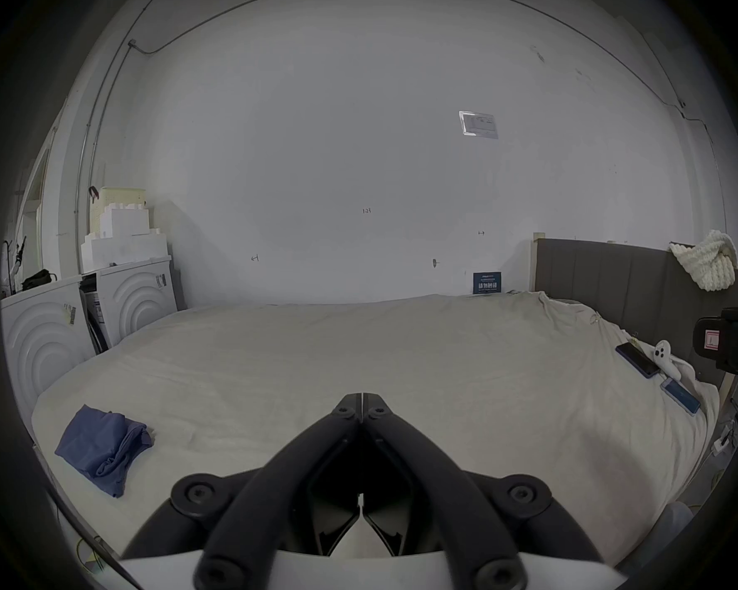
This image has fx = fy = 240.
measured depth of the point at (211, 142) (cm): 105.0
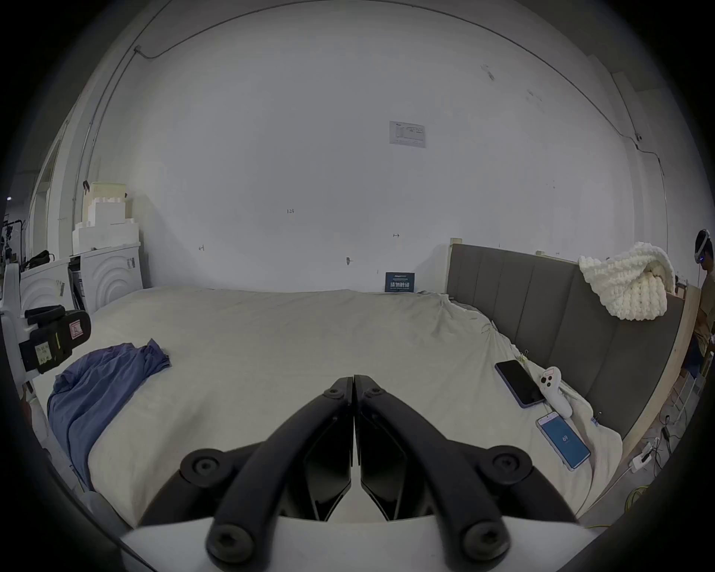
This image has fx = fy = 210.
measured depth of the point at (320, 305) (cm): 95.6
